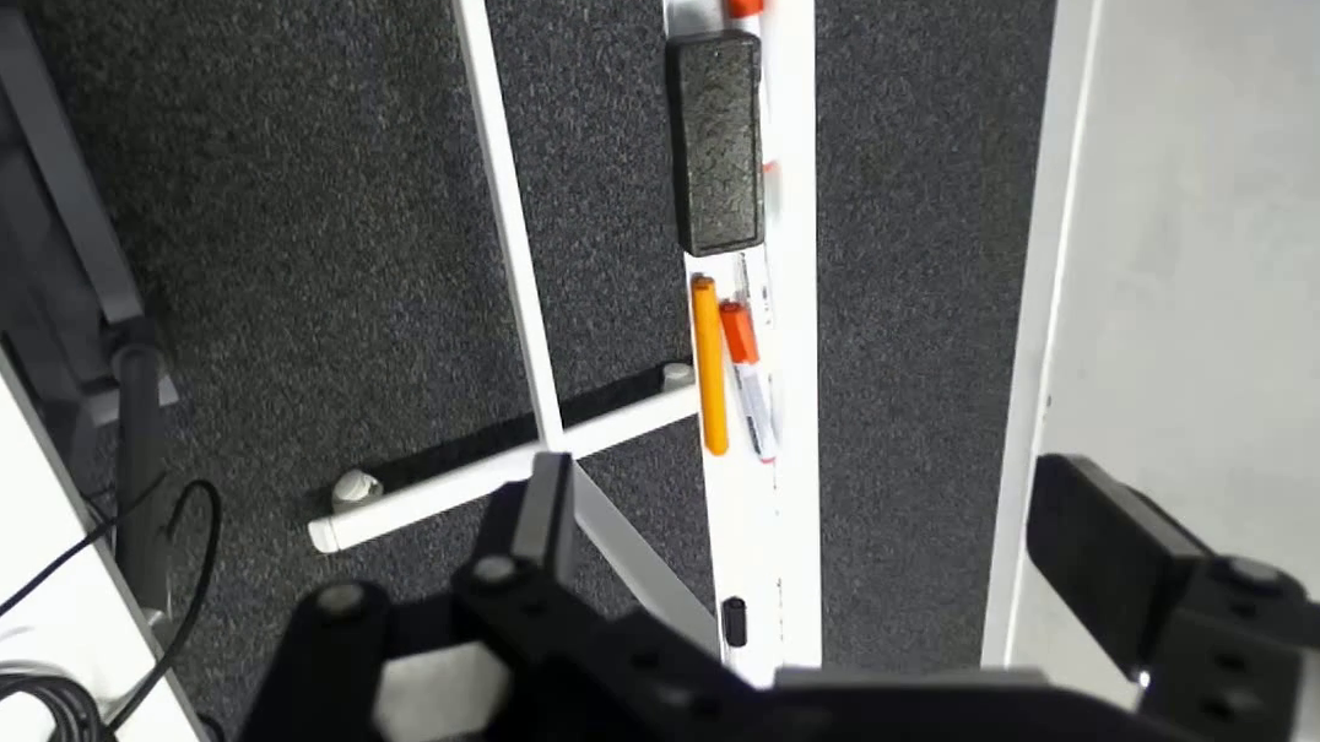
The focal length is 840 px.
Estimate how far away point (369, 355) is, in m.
1.297
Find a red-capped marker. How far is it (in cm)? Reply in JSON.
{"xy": [750, 384], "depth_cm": 60.7}
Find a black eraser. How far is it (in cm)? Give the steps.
Position in the image: (723, 140)
Edges: (711, 33), (721, 253)
Apparent size = sqrt((721 - 711)**2 + (253 - 33)**2) = 220 px
True size ~ 12.7 cm
Distance from the camera = focal length * true size / apparent size = 840 * 12.7 / 220 = 48.5 cm
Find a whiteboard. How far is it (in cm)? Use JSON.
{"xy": [1234, 245], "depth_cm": 30.7}
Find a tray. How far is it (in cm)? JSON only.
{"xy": [747, 514], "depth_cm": 67.4}
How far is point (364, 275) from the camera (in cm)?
124.6
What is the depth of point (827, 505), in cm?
194.2
